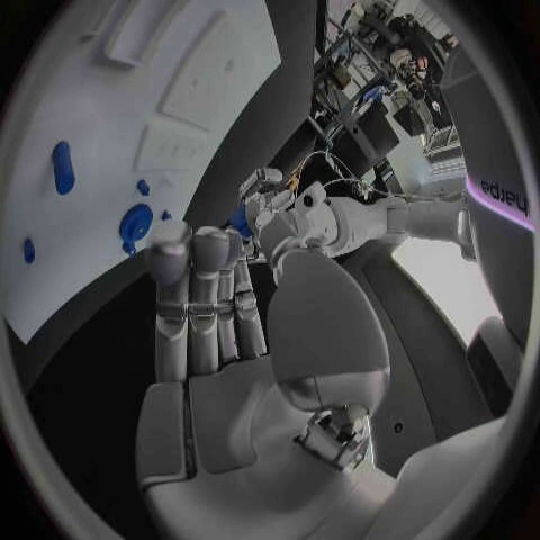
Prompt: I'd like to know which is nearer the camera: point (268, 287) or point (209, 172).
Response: point (209, 172)

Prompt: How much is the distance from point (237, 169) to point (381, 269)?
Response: 218.1 centimetres

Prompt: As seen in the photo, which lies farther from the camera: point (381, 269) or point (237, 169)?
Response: point (381, 269)

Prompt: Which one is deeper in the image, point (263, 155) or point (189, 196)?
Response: point (263, 155)

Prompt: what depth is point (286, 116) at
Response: 36.2 centimetres

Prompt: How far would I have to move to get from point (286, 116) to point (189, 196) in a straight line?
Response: 33.6 centimetres

